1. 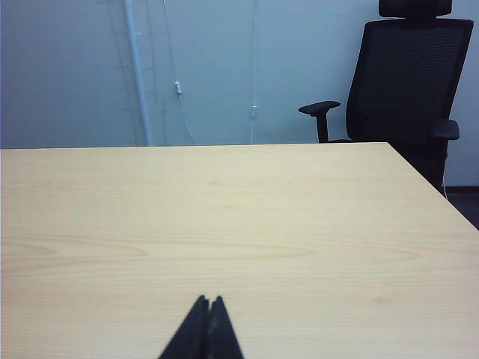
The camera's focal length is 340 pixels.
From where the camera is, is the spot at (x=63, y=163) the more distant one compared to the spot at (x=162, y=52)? No
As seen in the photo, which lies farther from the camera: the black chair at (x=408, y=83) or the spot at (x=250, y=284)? The black chair at (x=408, y=83)
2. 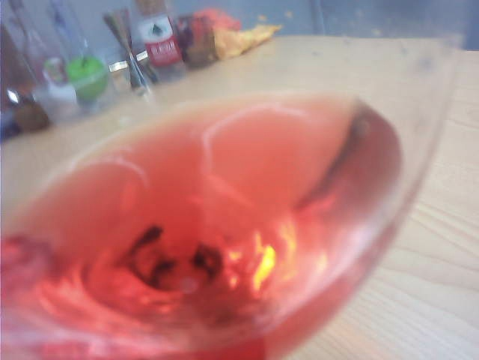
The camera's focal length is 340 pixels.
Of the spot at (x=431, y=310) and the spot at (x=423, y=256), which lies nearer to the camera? The spot at (x=431, y=310)
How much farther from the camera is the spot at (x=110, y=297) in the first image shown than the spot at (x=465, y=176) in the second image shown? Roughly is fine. 76mm
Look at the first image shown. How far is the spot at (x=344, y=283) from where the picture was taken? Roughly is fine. 352mm
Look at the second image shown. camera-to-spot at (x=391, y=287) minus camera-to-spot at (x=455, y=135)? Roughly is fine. -124mm
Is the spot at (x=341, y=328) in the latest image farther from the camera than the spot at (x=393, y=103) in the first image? No
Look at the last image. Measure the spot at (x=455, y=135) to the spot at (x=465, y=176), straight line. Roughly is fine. 74mm
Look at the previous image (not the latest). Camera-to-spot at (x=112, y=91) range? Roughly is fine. 1875mm
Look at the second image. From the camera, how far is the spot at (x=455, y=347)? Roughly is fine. 163mm
